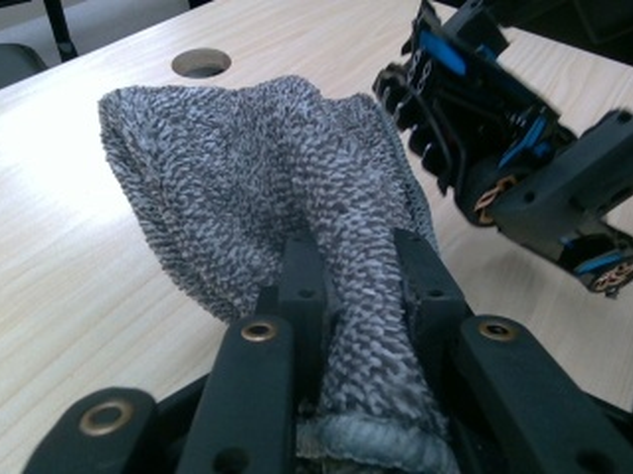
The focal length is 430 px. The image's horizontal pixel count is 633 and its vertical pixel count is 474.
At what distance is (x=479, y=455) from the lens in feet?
0.204

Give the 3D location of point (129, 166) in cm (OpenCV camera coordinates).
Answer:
(-4.8, -1.8, 10.9)

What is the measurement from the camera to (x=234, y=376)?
60mm

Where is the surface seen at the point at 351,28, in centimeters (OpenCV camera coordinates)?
(3.3, -19.9, 40.8)

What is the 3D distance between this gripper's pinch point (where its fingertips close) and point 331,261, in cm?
2.4

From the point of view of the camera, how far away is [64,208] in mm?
251

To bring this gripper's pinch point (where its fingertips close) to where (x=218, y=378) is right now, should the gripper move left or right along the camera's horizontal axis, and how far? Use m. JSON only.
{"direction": "left", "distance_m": 0.022}

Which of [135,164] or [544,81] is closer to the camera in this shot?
[135,164]

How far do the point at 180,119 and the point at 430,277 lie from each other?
0.073 meters

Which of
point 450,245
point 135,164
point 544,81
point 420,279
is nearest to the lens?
point 420,279

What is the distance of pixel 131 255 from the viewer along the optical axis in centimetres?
23.1

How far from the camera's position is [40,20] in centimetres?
140.0

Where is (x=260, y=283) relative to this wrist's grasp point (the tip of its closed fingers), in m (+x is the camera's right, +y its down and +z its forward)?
(-0.022, 0.004, -0.010)

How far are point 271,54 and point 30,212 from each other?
0.754ft

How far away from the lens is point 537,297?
0.226m

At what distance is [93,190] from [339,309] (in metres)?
0.230

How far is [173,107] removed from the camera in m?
0.110

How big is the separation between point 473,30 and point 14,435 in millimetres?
237

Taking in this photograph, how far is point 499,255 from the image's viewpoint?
9.53 inches

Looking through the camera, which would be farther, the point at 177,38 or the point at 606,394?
the point at 177,38

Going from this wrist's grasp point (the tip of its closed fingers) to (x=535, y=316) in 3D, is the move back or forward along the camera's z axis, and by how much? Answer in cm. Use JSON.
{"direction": "forward", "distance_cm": 10.5}

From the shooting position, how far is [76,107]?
0.313m

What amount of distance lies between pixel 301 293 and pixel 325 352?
1.2 centimetres

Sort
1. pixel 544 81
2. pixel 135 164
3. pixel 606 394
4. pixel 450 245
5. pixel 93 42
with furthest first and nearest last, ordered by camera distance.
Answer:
pixel 93 42, pixel 544 81, pixel 450 245, pixel 606 394, pixel 135 164

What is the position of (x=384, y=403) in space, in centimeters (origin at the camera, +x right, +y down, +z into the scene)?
(1.1, 2.7, 7.0)

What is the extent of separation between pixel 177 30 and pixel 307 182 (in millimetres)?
368

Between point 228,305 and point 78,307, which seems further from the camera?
point 78,307
